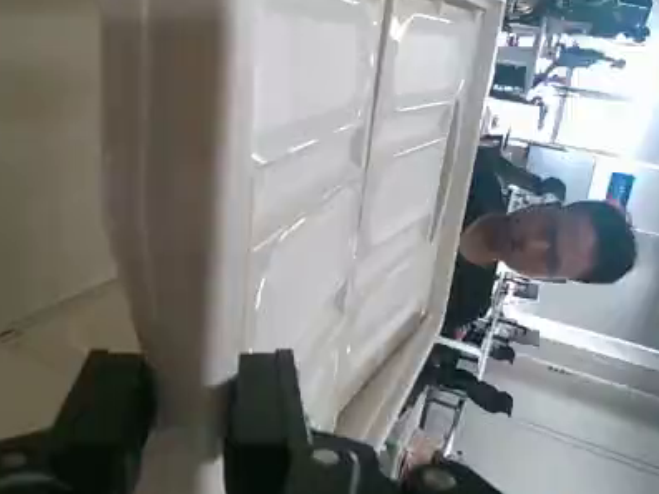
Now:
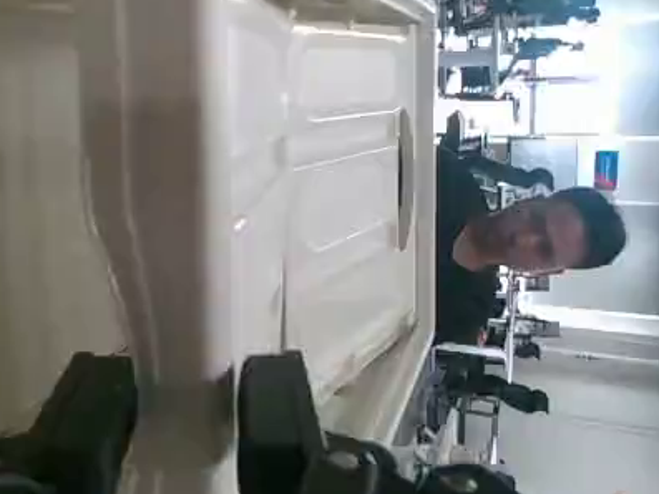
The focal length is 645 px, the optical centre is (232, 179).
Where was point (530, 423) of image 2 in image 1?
[490, 422]
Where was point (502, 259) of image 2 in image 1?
[506, 260]
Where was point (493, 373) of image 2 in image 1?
[465, 369]
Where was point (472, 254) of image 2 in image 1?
[481, 251]
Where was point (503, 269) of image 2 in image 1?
[498, 270]
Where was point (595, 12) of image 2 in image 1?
[644, 31]
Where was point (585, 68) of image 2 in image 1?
[620, 87]
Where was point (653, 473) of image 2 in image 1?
[598, 490]
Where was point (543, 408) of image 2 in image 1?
[506, 410]
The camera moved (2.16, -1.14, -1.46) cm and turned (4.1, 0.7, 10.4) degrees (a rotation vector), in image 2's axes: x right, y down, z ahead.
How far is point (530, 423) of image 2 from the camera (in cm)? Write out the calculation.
Same point in image 1: (490, 422)
Lens distortion: small
With the camera's turn undone = (490, 422) rotated by (-4.1, -0.7, -10.4) degrees = (532, 423)
Shift in x = 532 - 530 = 2 px, too small to triangulate
Depth by eye ~ 652.6 cm
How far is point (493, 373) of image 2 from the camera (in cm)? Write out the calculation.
Same point in image 1: (465, 369)
Lens distortion: small
With the camera's turn undone = (465, 369) rotated by (-4.1, -0.7, -10.4) degrees = (496, 373)
Shift in x = 496 - 493 = 3 px, too small to triangulate
Depth by eye ~ 689.3 cm
